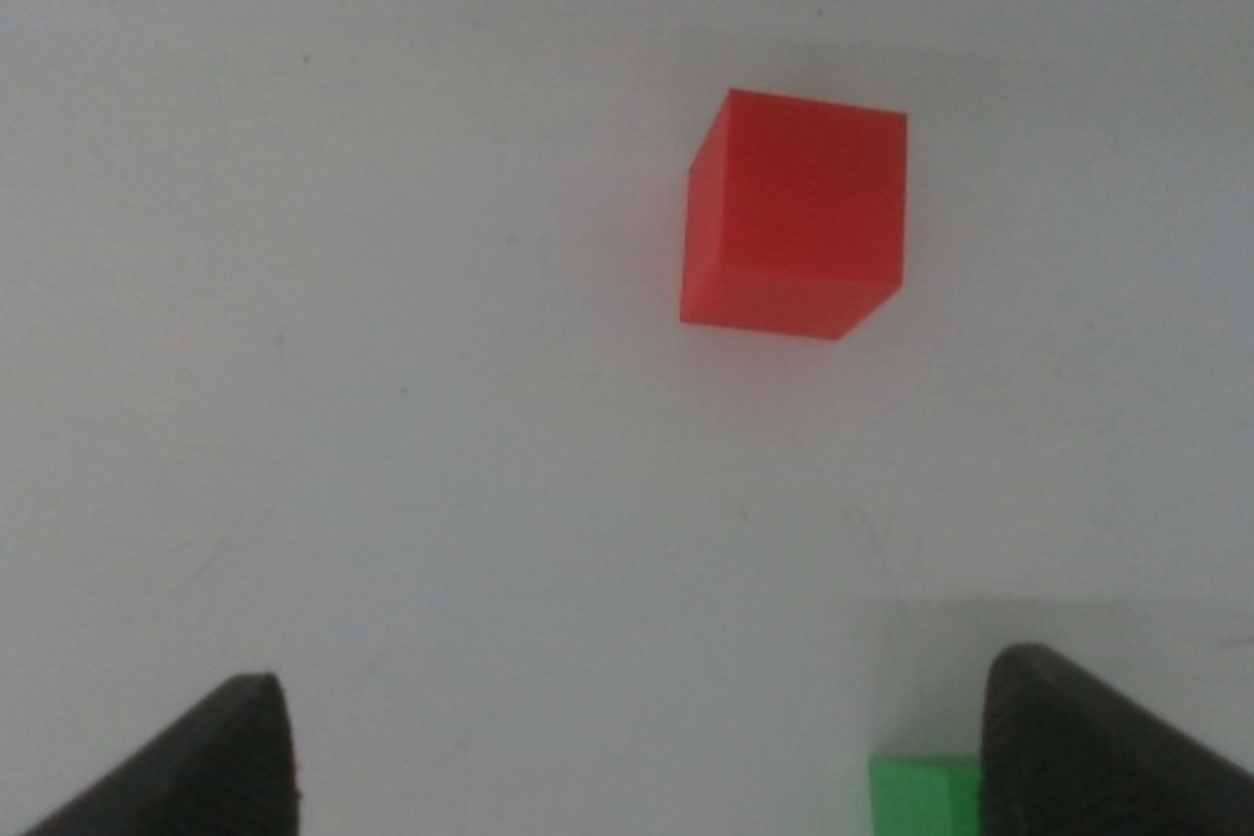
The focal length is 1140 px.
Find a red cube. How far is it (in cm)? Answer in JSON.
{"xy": [794, 222], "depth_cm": 30.3}
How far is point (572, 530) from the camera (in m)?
0.331
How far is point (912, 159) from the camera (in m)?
0.375
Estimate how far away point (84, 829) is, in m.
0.085
